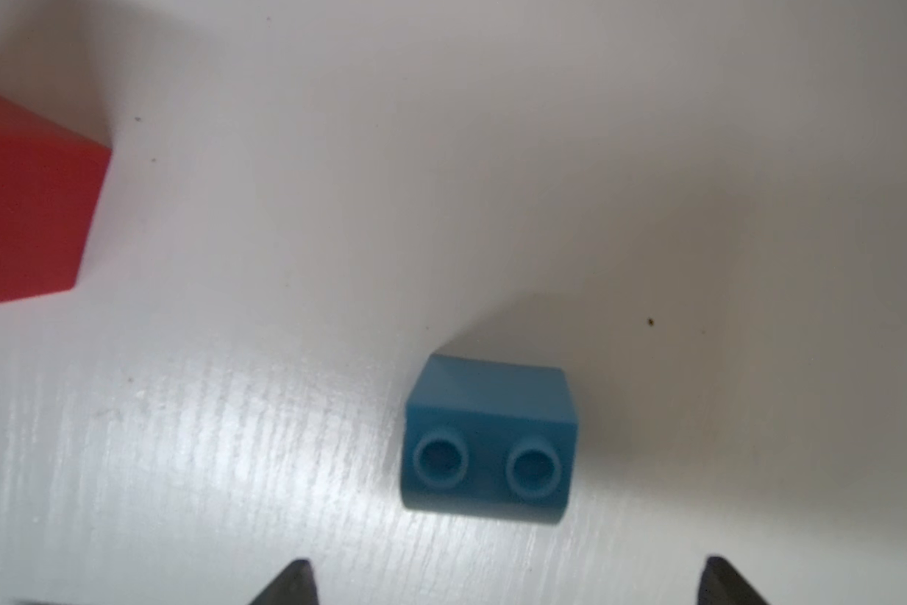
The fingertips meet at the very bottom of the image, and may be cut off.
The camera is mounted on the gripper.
(1) What's the fingertip-to-target distance if the target is the blue brick located at (493, 421) in cm? Number only.
Solution: 3.4
